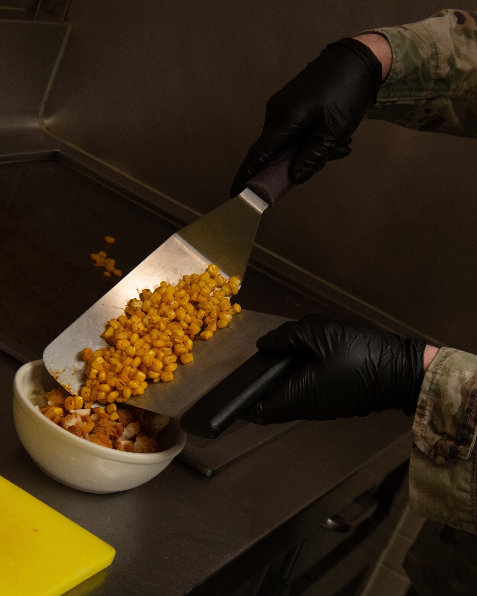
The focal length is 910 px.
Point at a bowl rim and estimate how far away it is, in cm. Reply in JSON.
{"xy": [81, 440], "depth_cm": 67.1}
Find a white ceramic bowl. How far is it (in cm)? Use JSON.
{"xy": [78, 450], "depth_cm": 67.8}
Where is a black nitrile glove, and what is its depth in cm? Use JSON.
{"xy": [340, 372], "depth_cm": 76.5}
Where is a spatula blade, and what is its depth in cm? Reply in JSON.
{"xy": [159, 265], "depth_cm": 85.5}
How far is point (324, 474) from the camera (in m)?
0.881
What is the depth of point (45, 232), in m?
1.067
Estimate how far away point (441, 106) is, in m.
1.002
